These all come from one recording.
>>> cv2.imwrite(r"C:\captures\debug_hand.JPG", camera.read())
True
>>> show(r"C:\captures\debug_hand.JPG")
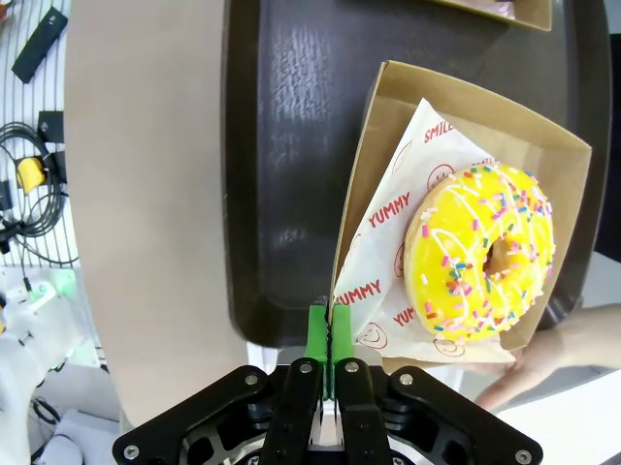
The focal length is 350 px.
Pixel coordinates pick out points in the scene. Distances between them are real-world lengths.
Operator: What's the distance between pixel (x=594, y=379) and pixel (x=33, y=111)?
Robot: 137.6 centimeters.
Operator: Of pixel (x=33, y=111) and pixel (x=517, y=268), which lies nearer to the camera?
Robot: Pixel (x=517, y=268).
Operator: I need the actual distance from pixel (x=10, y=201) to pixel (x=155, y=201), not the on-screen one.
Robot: 42.4 centimeters.
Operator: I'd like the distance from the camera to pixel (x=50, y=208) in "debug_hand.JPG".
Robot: 54.0 centimeters.
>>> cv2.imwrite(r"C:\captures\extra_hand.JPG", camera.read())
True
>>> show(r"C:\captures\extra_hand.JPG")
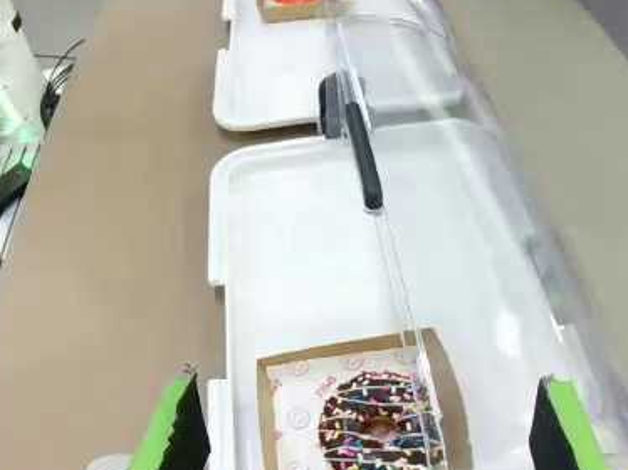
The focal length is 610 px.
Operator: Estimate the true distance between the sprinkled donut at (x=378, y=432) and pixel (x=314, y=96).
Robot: 44.9 centimeters.
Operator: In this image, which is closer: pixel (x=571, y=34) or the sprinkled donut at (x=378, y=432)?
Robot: The sprinkled donut at (x=378, y=432).
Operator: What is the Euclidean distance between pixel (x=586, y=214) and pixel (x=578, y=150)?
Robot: 28.6 centimeters.
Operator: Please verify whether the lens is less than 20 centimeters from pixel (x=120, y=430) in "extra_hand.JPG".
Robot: No.
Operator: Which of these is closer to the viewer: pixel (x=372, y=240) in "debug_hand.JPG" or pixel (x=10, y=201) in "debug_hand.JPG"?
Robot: Pixel (x=372, y=240) in "debug_hand.JPG".
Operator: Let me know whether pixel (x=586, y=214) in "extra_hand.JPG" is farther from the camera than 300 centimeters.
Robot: No.
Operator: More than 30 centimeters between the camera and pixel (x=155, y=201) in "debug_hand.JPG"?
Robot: Yes.
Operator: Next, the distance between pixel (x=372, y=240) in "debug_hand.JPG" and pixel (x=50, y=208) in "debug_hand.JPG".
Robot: 64.5 centimeters.
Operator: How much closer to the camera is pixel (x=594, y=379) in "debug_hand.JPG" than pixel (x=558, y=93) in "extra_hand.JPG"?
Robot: 143.7 centimeters.
